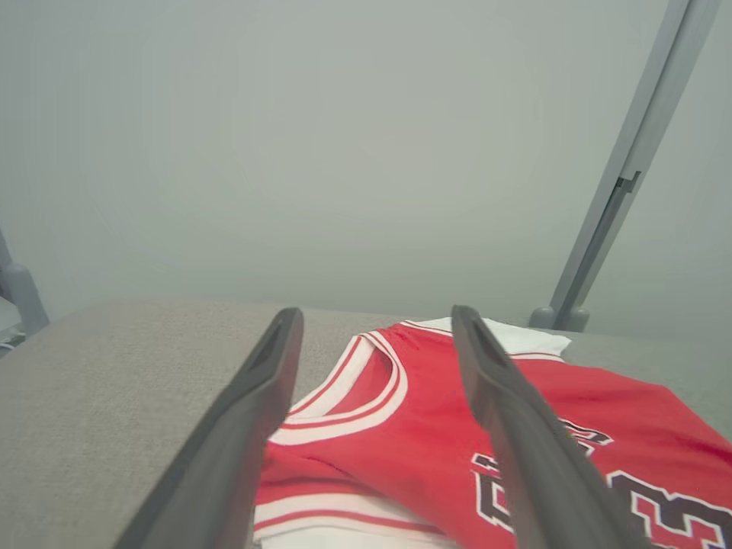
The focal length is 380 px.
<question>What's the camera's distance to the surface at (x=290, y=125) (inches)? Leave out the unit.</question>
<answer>21.0</answer>
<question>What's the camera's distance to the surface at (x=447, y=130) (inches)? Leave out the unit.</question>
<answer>21.2</answer>
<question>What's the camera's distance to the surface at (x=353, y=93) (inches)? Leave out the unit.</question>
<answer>20.2</answer>
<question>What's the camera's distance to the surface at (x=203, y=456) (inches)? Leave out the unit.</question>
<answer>2.5</answer>
